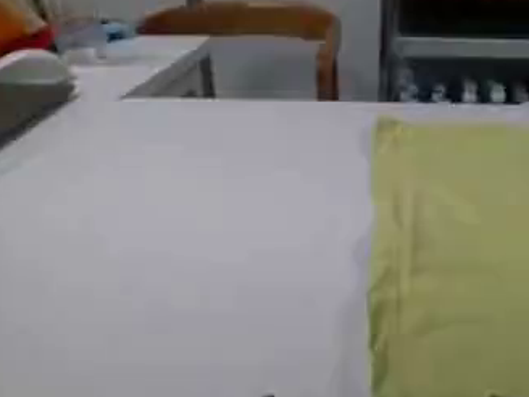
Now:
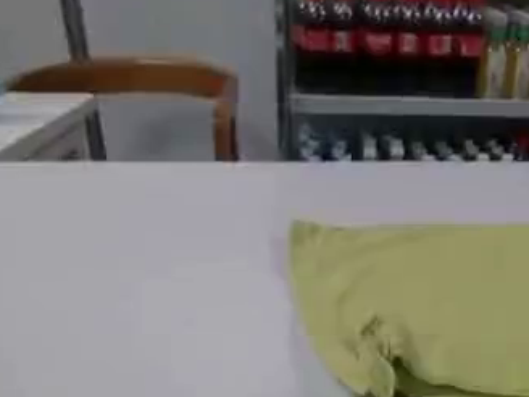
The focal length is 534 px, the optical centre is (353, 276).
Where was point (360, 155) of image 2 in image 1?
[459, 99]
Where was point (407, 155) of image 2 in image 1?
[507, 100]
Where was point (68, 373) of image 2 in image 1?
[202, 269]
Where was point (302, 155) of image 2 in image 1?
[401, 98]
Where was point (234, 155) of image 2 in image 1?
[335, 98]
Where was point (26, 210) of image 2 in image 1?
[160, 140]
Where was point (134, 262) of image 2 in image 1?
[251, 186]
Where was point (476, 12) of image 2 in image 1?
out of view
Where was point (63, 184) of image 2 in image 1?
[189, 118]
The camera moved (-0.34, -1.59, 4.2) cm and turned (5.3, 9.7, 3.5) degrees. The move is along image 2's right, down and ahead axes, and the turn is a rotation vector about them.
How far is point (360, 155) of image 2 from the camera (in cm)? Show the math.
Same point in image 1: (459, 99)
Lens distortion: small
Corrected for the turn = (459, 99) rotated by (-5.3, -9.7, -3.5) degrees = (357, 152)
Shift in x = 357 - 360 = -3 px, too small to triangulate
Depth by eye ≈ 135.4 cm
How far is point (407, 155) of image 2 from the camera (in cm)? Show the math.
Same point in image 1: (507, 100)
Lens distortion: small
Corrected for the turn = (507, 100) rotated by (-5.3, -9.7, -3.5) degrees = (401, 152)
Shift in x = 401 - 407 = -6 px, too small to triangulate
Depth by eye ≈ 143.4 cm
